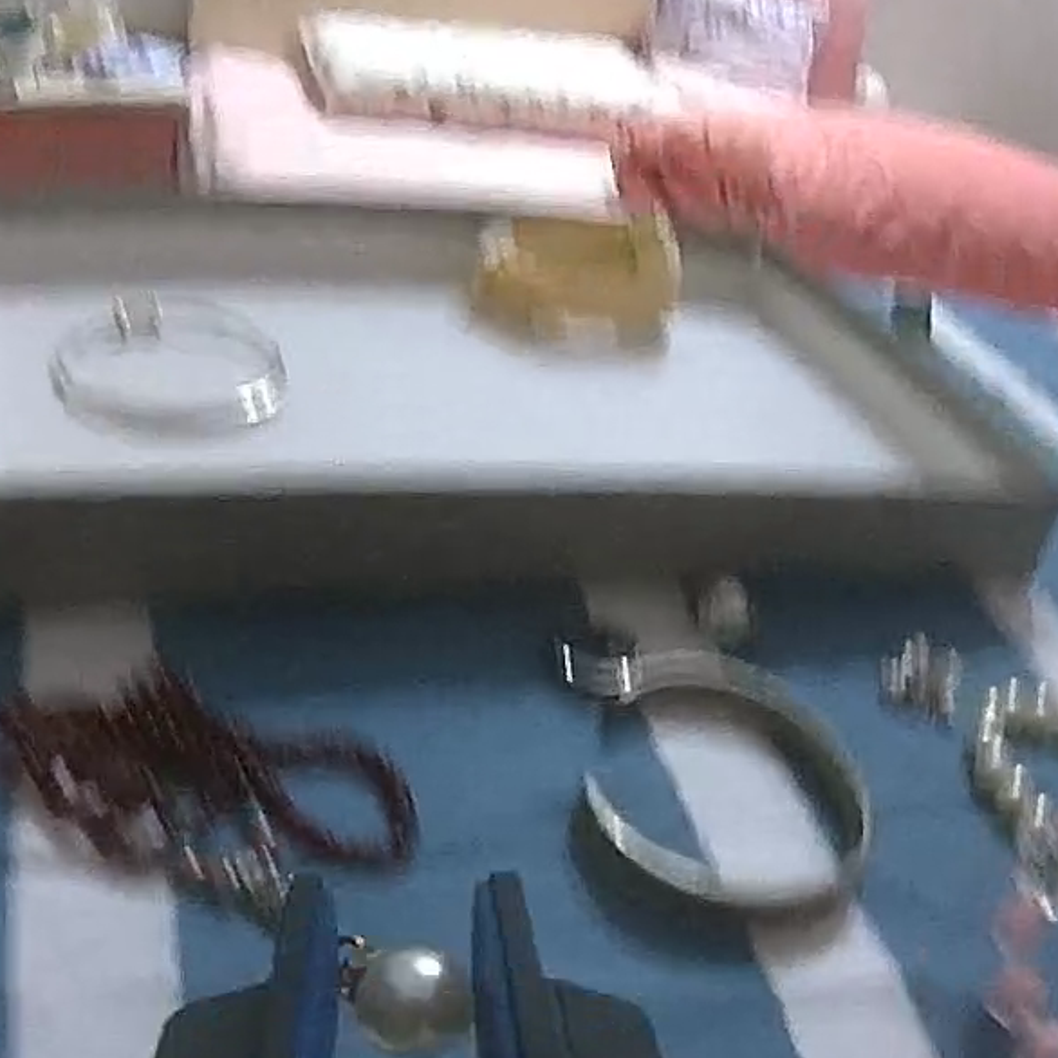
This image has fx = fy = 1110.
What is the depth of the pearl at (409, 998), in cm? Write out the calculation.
Actual span ≈ 1.2 cm
Edge pixels: (409, 946), (409, 1057)
Span in the image = 1057 − 946 = 111 px
Distance from the camera = focal length × actual span / span in the image = 1110 × 1.2 / 111 = 12.0 cm
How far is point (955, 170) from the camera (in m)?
1.219
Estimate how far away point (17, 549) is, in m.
0.224
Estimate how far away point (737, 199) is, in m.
1.254
